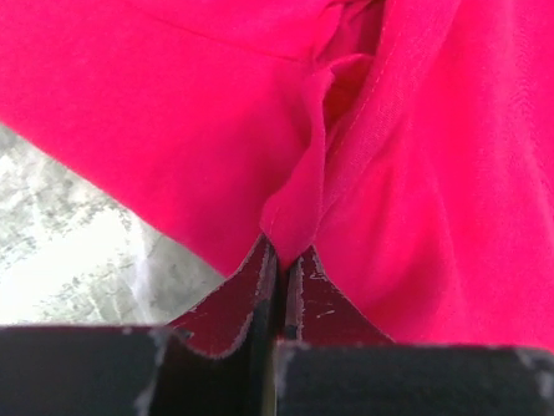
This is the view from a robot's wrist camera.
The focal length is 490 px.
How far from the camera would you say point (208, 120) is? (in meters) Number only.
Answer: 0.176
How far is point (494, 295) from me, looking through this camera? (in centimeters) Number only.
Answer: 18.2
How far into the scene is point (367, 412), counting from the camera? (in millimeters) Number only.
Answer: 31
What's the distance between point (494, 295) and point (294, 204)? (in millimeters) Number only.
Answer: 92
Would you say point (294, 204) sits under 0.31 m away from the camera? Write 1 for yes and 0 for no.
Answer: 1
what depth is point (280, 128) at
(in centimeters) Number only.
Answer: 17.8
